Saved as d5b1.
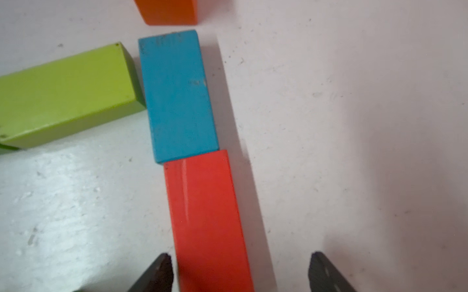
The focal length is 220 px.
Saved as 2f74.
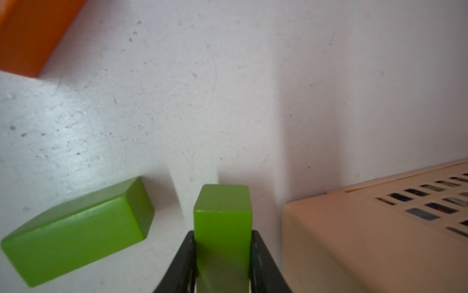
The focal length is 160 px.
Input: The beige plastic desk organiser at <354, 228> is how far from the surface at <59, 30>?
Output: 204 millimeters.
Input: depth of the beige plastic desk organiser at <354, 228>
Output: 106 millimeters.
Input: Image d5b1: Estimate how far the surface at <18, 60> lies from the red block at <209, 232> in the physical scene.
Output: 135 millimeters.
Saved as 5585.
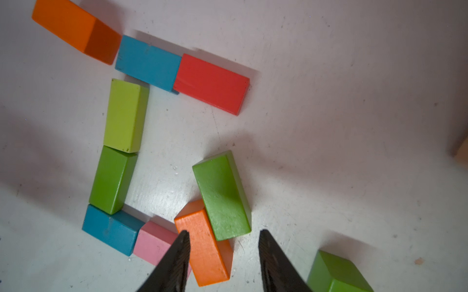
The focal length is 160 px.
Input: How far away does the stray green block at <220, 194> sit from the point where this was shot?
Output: 128 millimeters.
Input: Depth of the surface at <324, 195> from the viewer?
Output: 144 millimeters.
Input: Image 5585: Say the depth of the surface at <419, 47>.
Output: 123 millimeters.
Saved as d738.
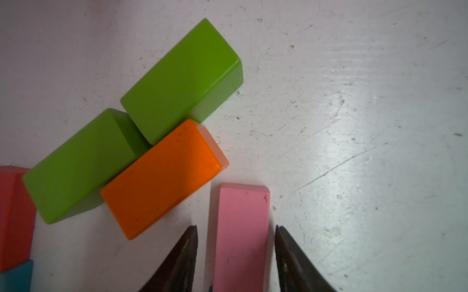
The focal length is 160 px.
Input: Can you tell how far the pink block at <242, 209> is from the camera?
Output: 91 millimeters.
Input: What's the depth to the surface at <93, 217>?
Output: 114 millimeters.
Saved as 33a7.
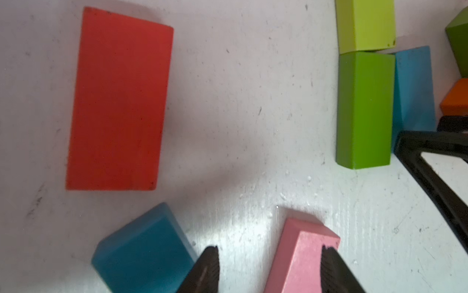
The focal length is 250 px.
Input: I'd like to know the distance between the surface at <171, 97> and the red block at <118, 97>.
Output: 24 millimeters.
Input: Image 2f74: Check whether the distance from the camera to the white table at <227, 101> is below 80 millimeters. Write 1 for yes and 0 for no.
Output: 0
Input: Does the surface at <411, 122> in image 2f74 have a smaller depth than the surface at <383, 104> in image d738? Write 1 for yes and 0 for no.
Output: 0
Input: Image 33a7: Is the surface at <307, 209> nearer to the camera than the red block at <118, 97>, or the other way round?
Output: The red block at <118, 97>.
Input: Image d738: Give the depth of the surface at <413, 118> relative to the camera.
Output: 97 millimeters.
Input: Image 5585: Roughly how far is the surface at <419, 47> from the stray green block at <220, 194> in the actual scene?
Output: 183 millimeters.
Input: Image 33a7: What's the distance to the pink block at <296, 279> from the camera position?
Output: 131 millimeters.
